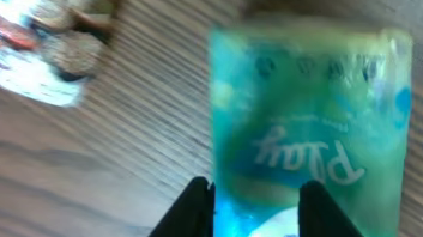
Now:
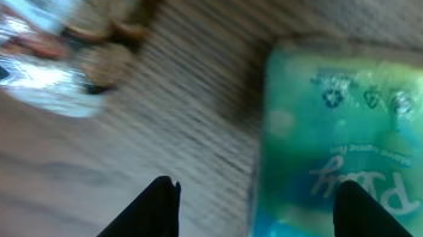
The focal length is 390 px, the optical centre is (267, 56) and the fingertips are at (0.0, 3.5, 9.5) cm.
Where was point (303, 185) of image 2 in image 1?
[248, 155]
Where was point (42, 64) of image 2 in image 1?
[19, 54]
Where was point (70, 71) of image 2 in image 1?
[43, 60]
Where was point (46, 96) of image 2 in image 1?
[28, 85]
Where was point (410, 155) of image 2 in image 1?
[347, 121]
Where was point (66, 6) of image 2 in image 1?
out of view
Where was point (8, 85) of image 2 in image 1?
out of view
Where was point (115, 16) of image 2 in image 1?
[73, 5]
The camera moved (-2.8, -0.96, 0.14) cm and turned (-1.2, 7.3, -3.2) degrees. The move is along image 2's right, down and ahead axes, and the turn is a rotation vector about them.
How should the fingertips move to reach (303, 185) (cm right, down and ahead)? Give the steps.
In image 1: (248, 155)
Lens distortion: small
With the camera's turn undone = (248, 155) rotated by (1.2, -7.3, 3.2) degrees = (192, 145)
Parallax in x = 192 - 303 = -111 px
Pixels from centre = 192 - 267 = -75 px
Depth = (focal length · move right - pixels from centre · move ahead) / parallax = (390 · (-2.8) - (-75) · 0.14) / (-111) = (-1092 - (-10.5)) / (-111) = -1081.5 / (-111) = 9.7 cm
Right of the camera = (x - centre x) · depth / focal length = (303 - 267) · 9.7 / 390 = 0.9 cm
Down from the camera = (y - centre y) · depth / focal length = (185 - 56) · 9.7 / 390 = 3.2 cm
From the fingertips = (right, down, depth) - fingertips = (0.9, 3.2, 9.7) - (0.0, 3.5, 9.5) = (0.9, -0.3, 0.2) cm
Between the fingers? yes
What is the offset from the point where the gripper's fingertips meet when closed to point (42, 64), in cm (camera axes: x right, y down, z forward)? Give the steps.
In image 1: (19, 54)
Lens distortion: small
With the camera's turn undone = (19, 54) rotated by (1.2, -7.3, 3.2) degrees = (-57, 29)
Parallax in x = -57 - 42 = -99 px
Pixels from centre = -57 - 267 = -324 px
Depth = (focal length · move right - pixels from centre · move ahead) / parallax = (390 · (-2.8) - (-324) · 0.14) / (-99) = (-1092 - (-45.36)) / (-99) = -1046.64 / (-99) = 10.6 cm
Right of the camera = (x - centre x) · depth / focal length = (42 - 267) · 10.6 / 390 = -6.1 cm
Down from the camera = (y - centre y) · depth / focal length = (64 - 56) · 10.6 / 390 = 0.2 cm
From the fingertips = (right, down, depth) - fingertips = (-6.1, 0.2, 10.6) - (0.0, 3.5, 9.5) = (-6.1, -3.3, 1.1) cm
Between the fingers? no
